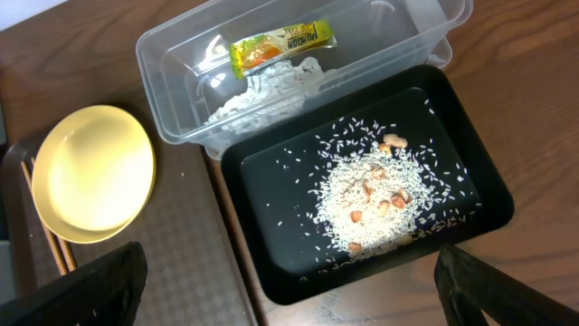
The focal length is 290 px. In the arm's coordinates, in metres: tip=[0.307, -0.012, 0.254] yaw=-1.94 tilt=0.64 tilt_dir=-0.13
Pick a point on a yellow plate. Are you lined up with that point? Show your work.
Yellow plate: at (93, 173)
Going straight down, the gripper lands at: (326, 232)
Offset right in the image ~ -0.325 m
Offset up in the image ~ 0.074 m
Image right, in the arm's axes = (cos(yaw), sin(yaw)) = (cos(-1.94), sin(-1.94)) = (-0.361, -0.933)
Image up, in the arm's axes = (-sin(yaw), cos(yaw)) = (0.933, -0.361)
Move = offset right * image right + offset up * image up = -0.325 * (-0.361, -0.933) + 0.074 * (0.933, -0.361) = (0.186, 0.277) m
Target = tip + move = (0.307, -0.012) + (0.186, 0.277) = (0.493, 0.265) m
Distance to move = sqrt(0.186**2 + 0.277**2) = 0.334 m
Lined up (within 0.02 m)? 0.334 >= 0.02, so no
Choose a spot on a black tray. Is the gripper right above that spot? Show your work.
Black tray: at (399, 100)
Going straight down, the gripper lands at: (326, 232)
Offset right in the image ~ 0.092 m
Offset up in the image ~ 0.159 m
Image right, in the arm's axes = (cos(yaw), sin(yaw)) = (cos(-1.94), sin(-1.94)) = (-0.361, -0.933)
Image up, in the arm's axes = (-sin(yaw), cos(yaw)) = (0.933, -0.361)
Move = offset right * image right + offset up * image up = 0.092 * (-0.361, -0.933) + 0.159 * (0.933, -0.361) = (0.115, -0.143) m
Target = tip + move = (0.307, -0.012) + (0.115, -0.143) = (0.422, -0.155) m
Distance to move = sqrt(0.115**2 + (-0.143)**2) = 0.184 m
Lined up (within 0.02 m)? 0.184 >= 0.02, so no
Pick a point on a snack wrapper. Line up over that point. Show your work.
Snack wrapper: at (260, 50)
Going straight down, the gripper lands at: (326, 232)
Offset right in the image ~ -0.077 m
Offset up in the image ~ 0.221 m
Image right, in the arm's axes = (cos(yaw), sin(yaw)) = (cos(-1.94), sin(-1.94)) = (-0.361, -0.933)
Image up, in the arm's axes = (-sin(yaw), cos(yaw)) = (0.933, -0.361)
Move = offset right * image right + offset up * image up = -0.077 * (-0.361, -0.933) + 0.221 * (0.933, -0.361) = (0.234, -0.008) m
Target = tip + move = (0.307, -0.012) + (0.234, -0.008) = (0.541, -0.020) m
Distance to move = sqrt(0.234**2 + (-0.008)**2) = 0.234 m
Lined up before the move (within 0.02 m)? 0.234 >= 0.02, so no
